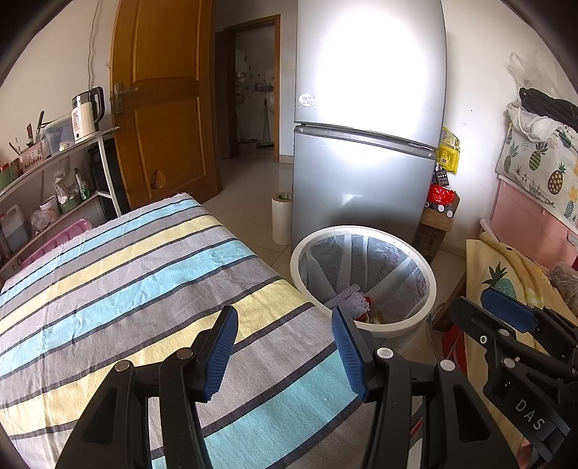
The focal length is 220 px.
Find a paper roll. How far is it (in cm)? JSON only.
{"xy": [281, 202], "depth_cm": 101.8}
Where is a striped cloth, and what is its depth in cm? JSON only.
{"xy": [133, 289], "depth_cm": 22.6}
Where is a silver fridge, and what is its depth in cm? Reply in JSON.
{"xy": [370, 92], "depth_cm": 48.9}
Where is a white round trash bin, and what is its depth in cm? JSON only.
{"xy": [336, 258], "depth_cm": 44.8}
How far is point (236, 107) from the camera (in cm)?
266.4
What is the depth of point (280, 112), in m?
2.194
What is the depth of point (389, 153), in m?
0.571
